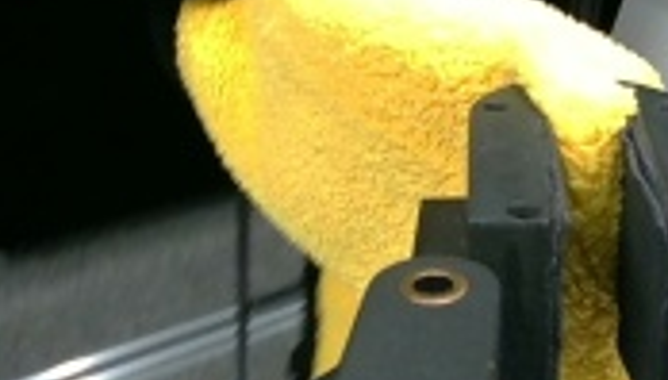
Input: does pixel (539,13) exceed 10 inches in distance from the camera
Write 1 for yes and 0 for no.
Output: 0
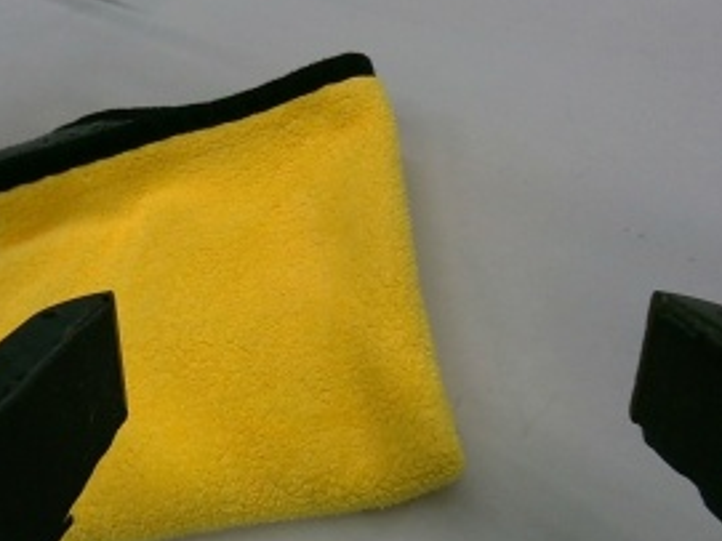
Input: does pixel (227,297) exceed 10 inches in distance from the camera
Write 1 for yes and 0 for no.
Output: 0
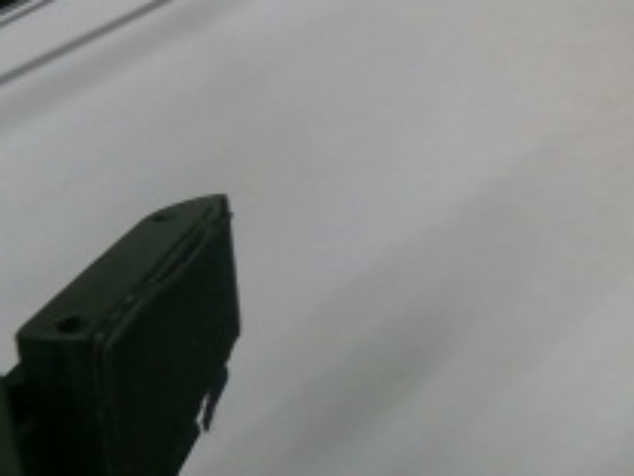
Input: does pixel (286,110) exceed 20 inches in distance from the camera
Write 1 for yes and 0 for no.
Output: 0
